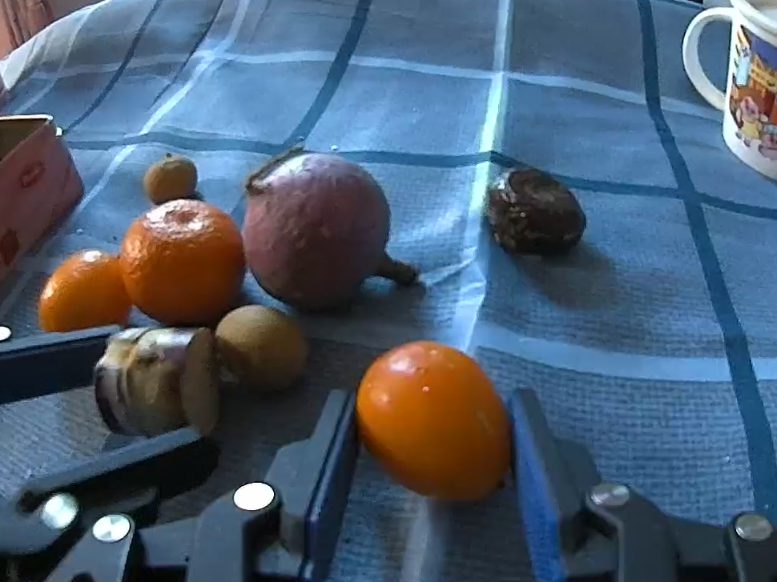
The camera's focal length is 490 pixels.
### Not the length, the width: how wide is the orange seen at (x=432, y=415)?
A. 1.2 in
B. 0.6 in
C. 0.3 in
A

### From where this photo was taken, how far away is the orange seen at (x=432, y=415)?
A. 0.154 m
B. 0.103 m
B

